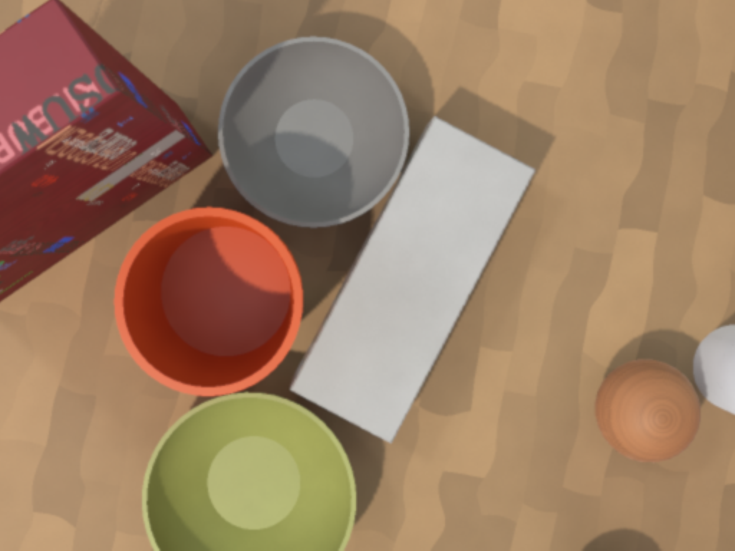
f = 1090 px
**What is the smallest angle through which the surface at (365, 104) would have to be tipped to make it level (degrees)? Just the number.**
49

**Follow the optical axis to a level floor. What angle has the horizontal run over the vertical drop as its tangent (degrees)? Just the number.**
3

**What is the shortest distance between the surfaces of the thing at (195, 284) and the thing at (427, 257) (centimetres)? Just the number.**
1.0

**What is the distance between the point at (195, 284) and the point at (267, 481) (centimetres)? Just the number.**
9.9

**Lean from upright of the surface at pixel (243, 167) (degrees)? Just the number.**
29

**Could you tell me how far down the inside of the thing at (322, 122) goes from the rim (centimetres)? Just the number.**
3.4

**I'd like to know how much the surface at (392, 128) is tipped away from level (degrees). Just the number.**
62

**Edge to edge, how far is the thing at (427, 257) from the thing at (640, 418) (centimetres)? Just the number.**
7.5

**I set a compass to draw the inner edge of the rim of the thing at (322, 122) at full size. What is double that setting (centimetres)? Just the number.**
8.2

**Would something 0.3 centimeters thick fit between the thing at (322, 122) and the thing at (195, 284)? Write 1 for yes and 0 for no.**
1

